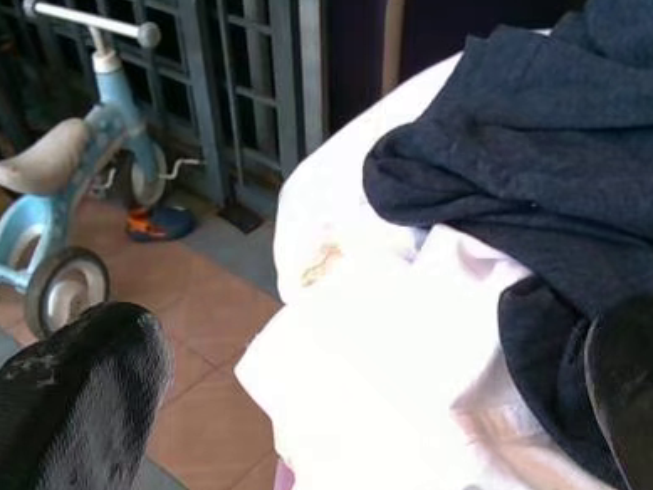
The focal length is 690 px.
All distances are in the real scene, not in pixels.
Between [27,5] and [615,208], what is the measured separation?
1.227 meters

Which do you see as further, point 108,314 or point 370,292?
point 370,292

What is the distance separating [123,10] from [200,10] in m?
0.223

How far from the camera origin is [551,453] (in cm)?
18.2

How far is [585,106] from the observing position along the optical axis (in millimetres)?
235

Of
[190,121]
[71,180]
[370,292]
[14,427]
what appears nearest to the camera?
[14,427]

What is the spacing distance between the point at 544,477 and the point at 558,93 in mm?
140

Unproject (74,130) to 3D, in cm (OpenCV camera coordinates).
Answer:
(-42.0, -19.1, 115.3)

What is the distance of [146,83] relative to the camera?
133.7cm

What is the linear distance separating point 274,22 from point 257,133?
0.689ft

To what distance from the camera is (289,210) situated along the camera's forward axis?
420 millimetres

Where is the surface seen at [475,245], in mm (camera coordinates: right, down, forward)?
(48, 0, 215)

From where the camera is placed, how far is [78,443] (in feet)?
0.227

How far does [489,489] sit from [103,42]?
1157 mm

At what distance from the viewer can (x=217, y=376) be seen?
1038 mm

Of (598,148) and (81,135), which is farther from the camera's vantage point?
(81,135)

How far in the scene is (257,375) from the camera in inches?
11.63

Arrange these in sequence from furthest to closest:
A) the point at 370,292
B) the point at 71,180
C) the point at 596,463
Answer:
the point at 71,180, the point at 370,292, the point at 596,463

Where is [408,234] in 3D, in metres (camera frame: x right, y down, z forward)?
(0.029, -0.004, 0.236)

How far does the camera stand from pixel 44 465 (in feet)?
0.204

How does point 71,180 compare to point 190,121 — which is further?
point 190,121

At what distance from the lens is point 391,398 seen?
212mm

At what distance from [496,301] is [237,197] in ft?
3.770
